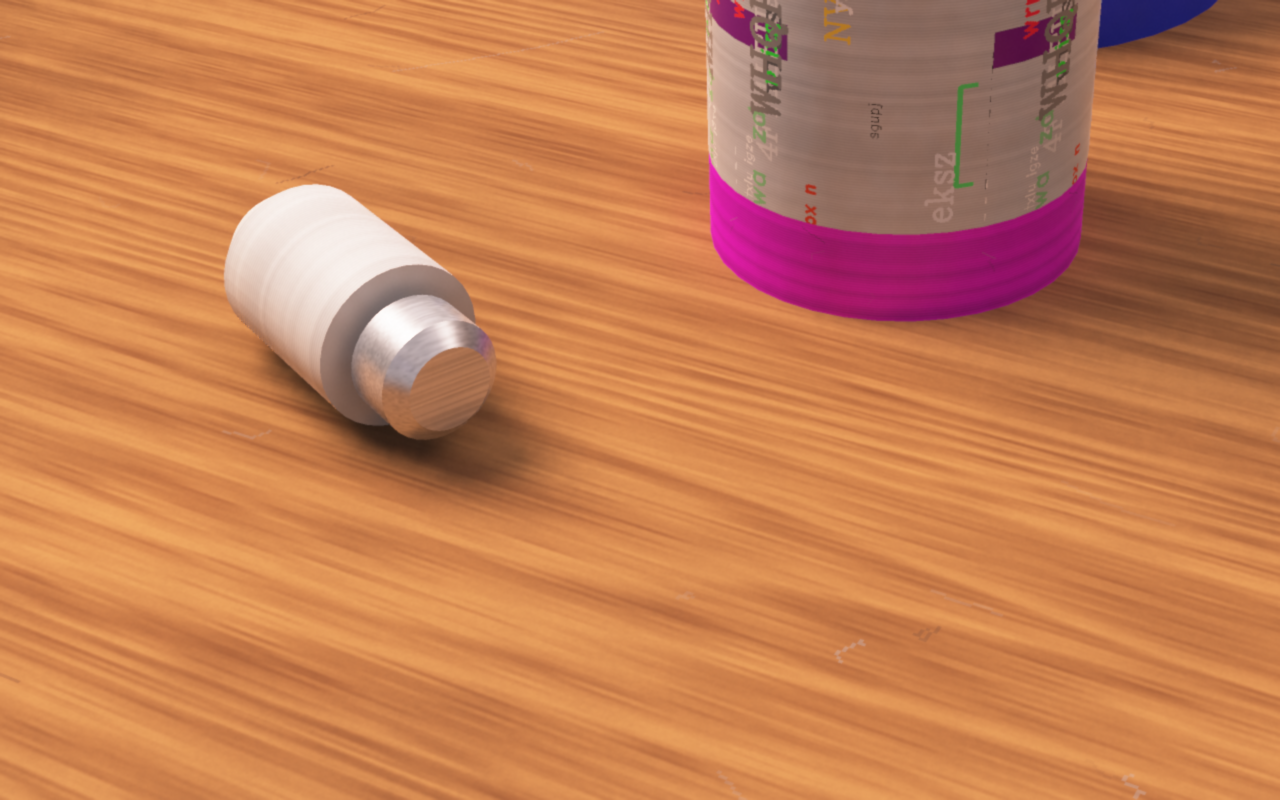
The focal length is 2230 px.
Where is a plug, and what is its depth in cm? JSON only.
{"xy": [359, 312], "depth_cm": 30.4}
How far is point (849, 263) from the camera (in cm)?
33.2
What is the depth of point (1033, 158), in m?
0.327
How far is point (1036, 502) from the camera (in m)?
0.296
